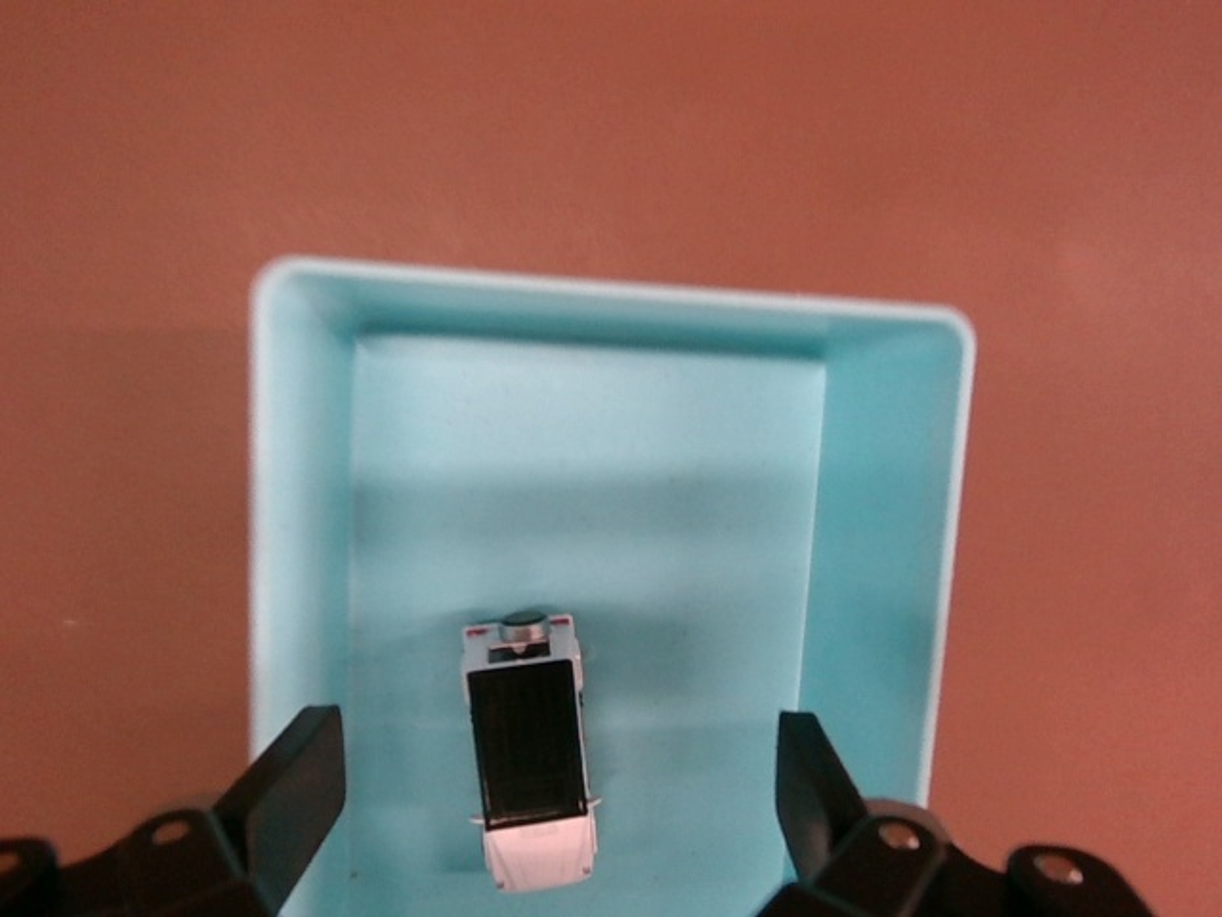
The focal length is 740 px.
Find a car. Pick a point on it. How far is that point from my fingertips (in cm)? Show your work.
Where the fingertips would meet: at (567, 730), depth ≈ 16.4 cm
Car: at (524, 679), depth ≈ 30.1 cm
Ahead = object depth - fingertip depth = 30.1 - 16.4 = 13.7 cm
Right of the fingertips ≈ -2.7 cm
Down from the fingertips ≈ 2.9 cm
Distance = √(ahead² + right² + down²) = √(13.7² + (-2.7)² + 2.9²) = 14.3 cm
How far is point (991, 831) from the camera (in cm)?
39.7
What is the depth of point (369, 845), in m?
0.345
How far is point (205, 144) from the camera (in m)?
0.306
